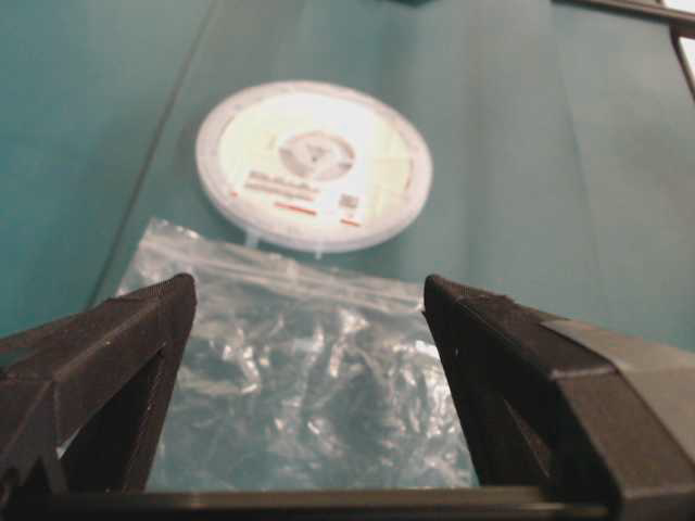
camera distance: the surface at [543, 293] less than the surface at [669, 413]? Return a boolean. false
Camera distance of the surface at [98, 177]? It's about 47.4 cm away.
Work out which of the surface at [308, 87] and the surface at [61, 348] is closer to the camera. Going with the surface at [61, 348].
